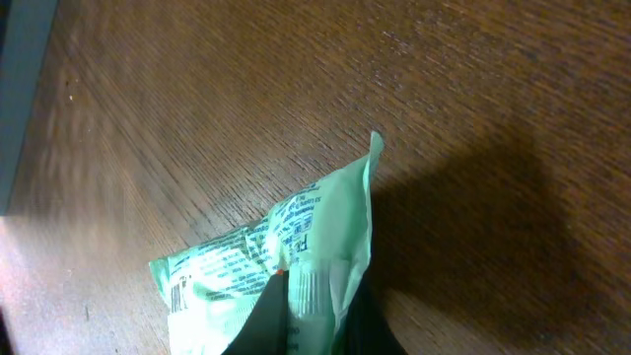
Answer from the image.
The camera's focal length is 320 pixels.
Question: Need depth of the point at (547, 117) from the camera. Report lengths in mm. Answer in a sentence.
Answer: In this image, the depth of the point at (547, 117) is roughly 79 mm.

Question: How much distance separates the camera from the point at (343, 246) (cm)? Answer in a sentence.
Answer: In this image, the depth of the point at (343, 246) is roughly 7.4 cm.

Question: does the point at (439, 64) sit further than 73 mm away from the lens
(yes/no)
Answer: Yes

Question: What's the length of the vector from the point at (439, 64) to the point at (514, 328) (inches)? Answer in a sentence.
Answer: The point at (514, 328) lies at a distance from the point at (439, 64) of about 3.0 in.

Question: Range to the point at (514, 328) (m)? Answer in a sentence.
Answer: The distance between the lens and the point at (514, 328) is 0.083 m.

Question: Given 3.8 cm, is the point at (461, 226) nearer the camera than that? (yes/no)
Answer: No

